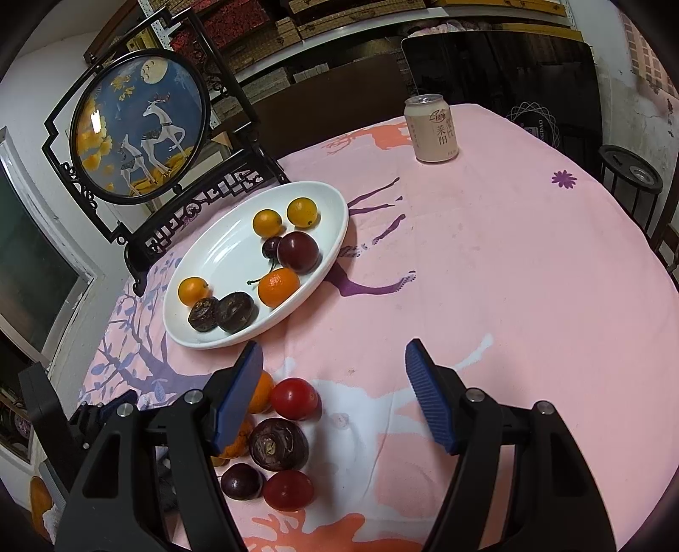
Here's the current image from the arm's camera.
The difference in camera distance, the white oval plate at pixel (221, 263) minus the drink can at pixel (432, 128), is 2.5in.
The difference in camera distance, the point at (262, 182) minus the point at (287, 339), is 10.3in.
The difference in camera distance, the point at (350, 66) minus the point at (140, 316), is 16.5in.
The difference in camera distance, the black-framed round deer screen at pixel (140, 128) minus the point at (360, 277), is 3.2in.
The point at (299, 253) lies at roughly 9.4in from the camera.
The real-world distance between the white oval plate at pixel (221, 263) and the point at (350, 66) is approximately 37.8in.
The photo places the point at (466, 224) at a depth of 8.9in.
The actual distance between the drink can at pixel (432, 128) and the black-framed round deer screen at pixel (140, 128) is close to 19.3in.
